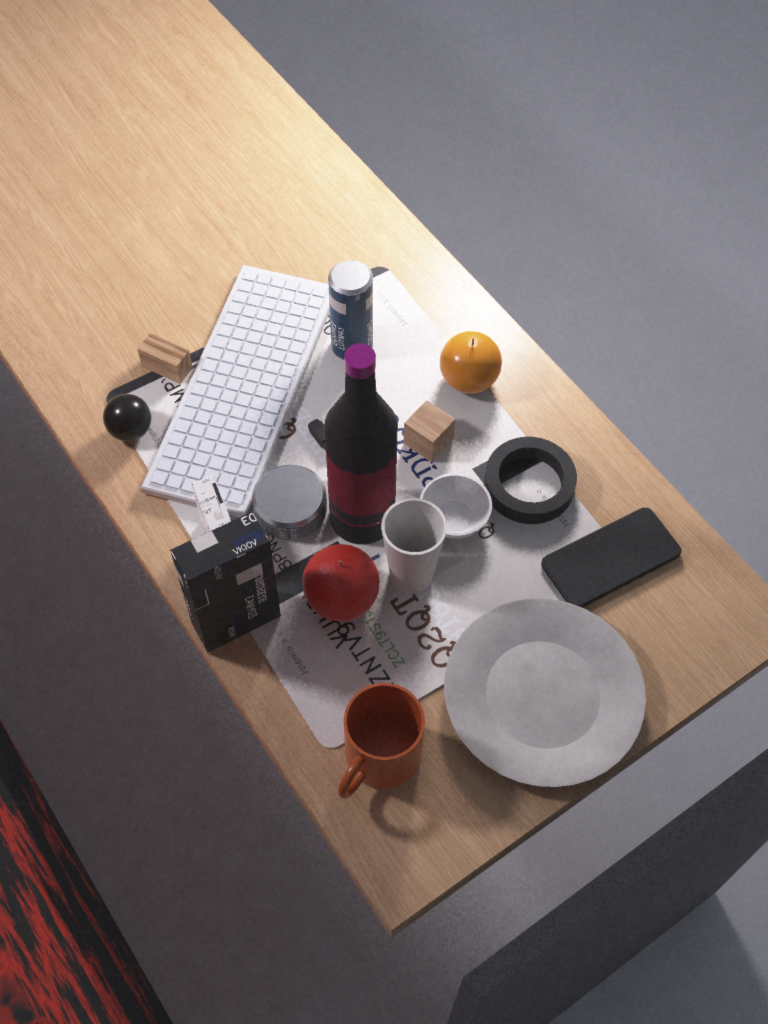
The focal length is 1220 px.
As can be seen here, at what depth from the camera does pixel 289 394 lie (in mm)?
1494

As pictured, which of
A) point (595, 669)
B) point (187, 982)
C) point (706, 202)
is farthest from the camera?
point (706, 202)

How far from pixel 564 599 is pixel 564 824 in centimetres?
82.9

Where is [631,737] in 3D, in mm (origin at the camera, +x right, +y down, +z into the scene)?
(257, 234, 1270)

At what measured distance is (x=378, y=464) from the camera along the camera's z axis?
4.155 feet

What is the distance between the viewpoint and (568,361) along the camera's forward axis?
256.8cm

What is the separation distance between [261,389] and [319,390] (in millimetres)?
73

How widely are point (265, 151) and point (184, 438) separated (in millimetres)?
507

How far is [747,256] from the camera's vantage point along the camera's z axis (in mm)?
2722

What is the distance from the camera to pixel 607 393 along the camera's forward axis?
2.527 meters

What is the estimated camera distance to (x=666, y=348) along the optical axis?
2.588 m

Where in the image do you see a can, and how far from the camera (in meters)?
(350, 306), 1.442 meters

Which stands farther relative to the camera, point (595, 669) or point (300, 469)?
point (300, 469)

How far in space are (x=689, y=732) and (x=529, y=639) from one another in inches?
36.67

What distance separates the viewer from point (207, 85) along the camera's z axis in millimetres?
1798

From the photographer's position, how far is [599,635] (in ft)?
4.371

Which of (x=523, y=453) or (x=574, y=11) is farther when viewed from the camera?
(x=574, y=11)

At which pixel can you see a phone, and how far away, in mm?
(611, 557), 1388 mm

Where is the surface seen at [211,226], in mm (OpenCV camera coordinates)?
(-233, -386, 1656)
